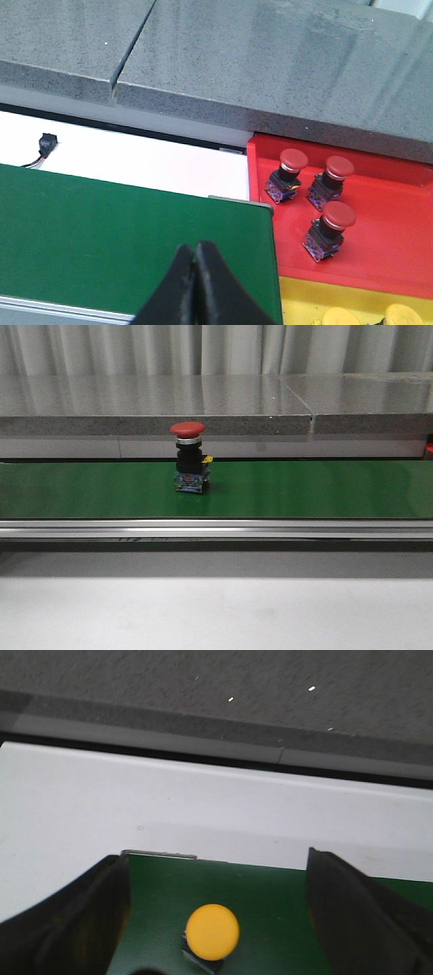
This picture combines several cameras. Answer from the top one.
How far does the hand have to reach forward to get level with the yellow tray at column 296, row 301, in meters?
Approximately 0.248 meters.

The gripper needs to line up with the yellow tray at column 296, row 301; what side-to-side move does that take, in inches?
Right 4.5 inches.

